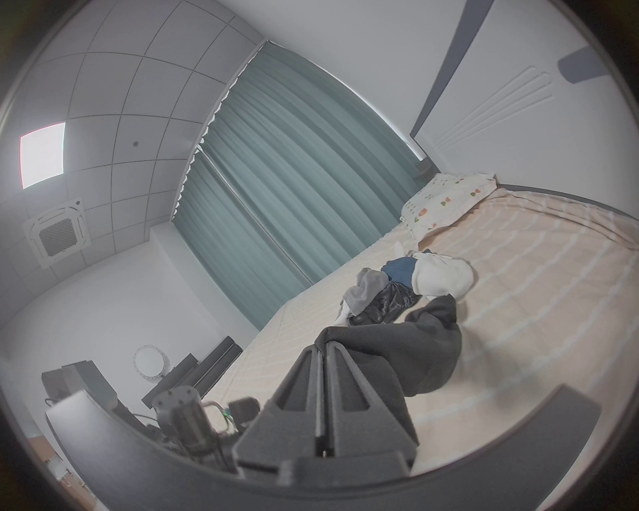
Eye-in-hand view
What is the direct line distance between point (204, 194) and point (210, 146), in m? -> 0.68
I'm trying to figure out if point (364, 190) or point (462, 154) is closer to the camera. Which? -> point (462, 154)
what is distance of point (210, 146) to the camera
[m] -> 1.85
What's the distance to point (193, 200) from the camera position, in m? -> 2.29
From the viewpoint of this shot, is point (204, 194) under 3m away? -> Yes
